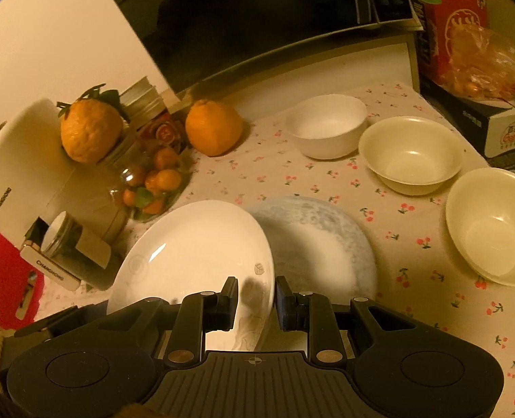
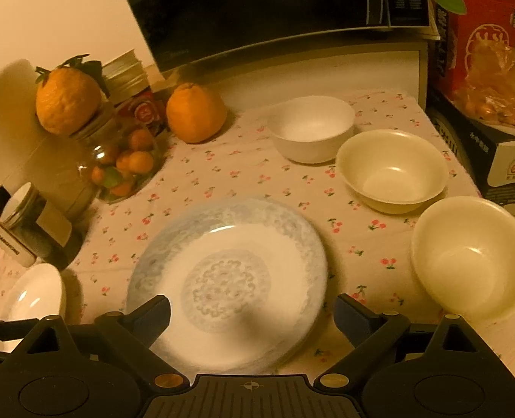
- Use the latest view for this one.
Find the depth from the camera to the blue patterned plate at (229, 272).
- About 244mm.
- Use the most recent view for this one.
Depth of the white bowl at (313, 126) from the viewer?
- About 371mm.
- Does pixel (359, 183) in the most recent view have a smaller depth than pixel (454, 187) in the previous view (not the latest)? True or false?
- False.
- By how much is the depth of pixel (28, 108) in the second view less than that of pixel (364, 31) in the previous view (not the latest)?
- 64mm.
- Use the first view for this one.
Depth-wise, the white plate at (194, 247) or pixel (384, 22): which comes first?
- The white plate at (194, 247).
